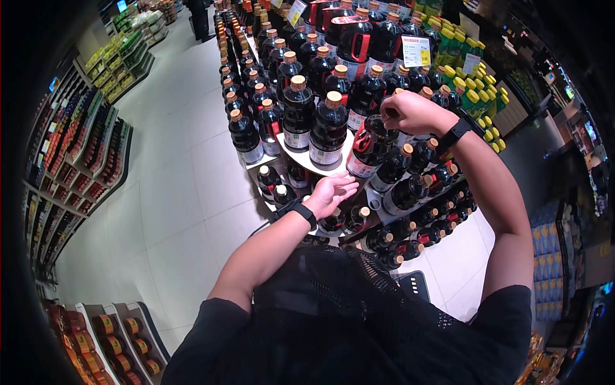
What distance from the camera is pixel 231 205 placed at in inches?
61.39

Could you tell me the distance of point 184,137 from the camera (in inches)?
68.74

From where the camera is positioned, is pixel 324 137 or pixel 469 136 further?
pixel 324 137

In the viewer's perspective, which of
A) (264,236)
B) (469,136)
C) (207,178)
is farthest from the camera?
(207,178)

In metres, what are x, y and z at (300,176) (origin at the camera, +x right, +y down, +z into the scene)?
(-0.094, -0.090, 0.788)

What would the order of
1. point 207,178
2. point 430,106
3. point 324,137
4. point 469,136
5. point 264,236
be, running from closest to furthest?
1. point 469,136
2. point 430,106
3. point 264,236
4. point 324,137
5. point 207,178

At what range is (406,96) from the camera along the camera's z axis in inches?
12.02

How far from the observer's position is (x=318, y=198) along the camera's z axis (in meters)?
0.464

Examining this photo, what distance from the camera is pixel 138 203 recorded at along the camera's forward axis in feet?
4.804

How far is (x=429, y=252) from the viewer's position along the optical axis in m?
1.513

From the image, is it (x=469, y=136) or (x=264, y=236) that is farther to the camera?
(x=264, y=236)

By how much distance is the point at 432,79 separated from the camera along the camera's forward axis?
551 mm

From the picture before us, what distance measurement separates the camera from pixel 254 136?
67.5 centimetres

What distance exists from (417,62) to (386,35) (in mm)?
133

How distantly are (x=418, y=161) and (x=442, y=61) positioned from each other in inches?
18.79

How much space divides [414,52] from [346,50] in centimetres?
21.5

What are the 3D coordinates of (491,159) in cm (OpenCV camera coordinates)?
(26.6, -6.3, 22.6)

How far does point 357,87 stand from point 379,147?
0.712 ft

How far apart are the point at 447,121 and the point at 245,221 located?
1.531 m

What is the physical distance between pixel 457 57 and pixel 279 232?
3.246 feet

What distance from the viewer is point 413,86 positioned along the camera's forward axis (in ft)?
1.778

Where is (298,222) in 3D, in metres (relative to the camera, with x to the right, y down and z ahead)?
(-0.054, 0.049, 0.422)
